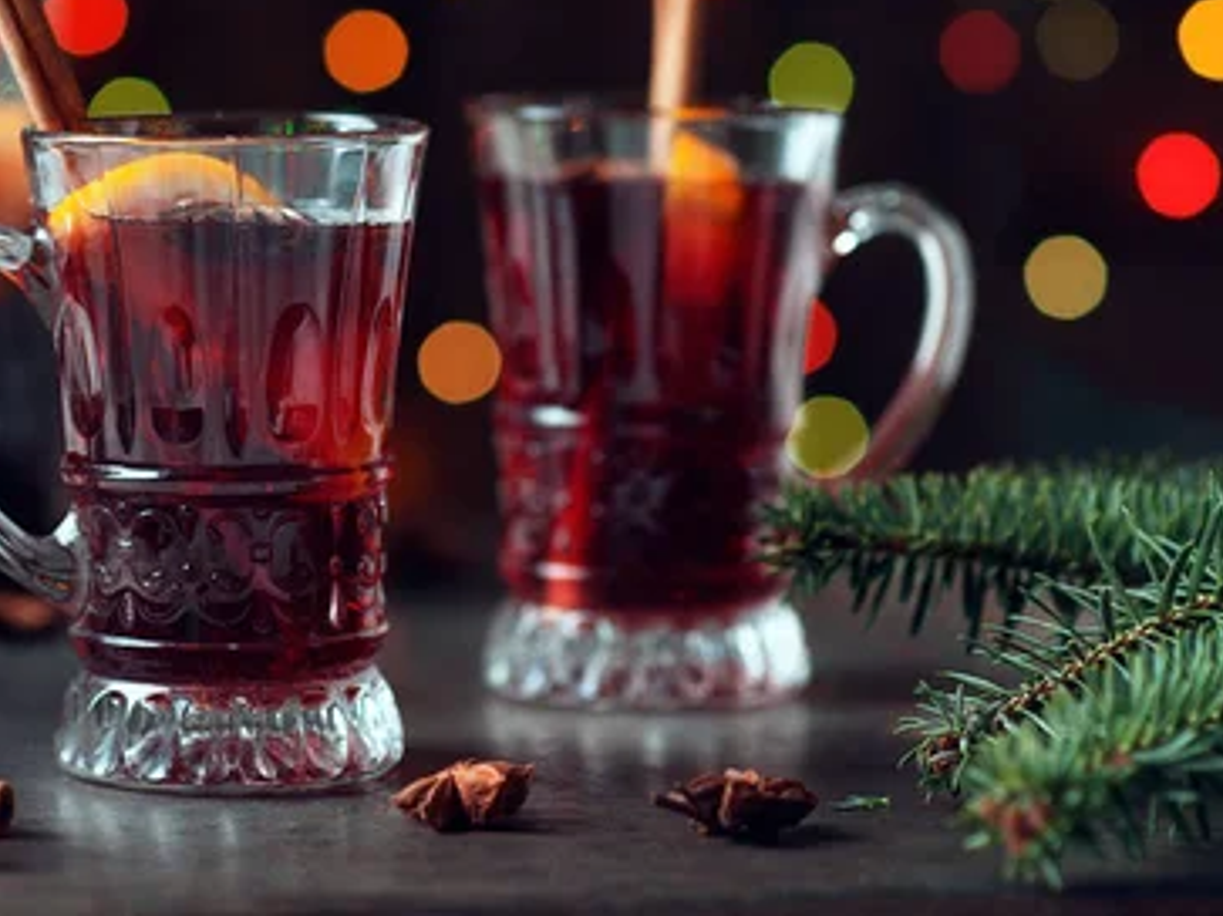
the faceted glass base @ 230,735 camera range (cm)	74
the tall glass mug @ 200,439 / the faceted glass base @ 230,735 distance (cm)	5
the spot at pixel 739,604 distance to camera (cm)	82
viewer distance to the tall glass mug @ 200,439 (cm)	73
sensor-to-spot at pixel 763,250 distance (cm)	81
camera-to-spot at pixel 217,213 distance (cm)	73
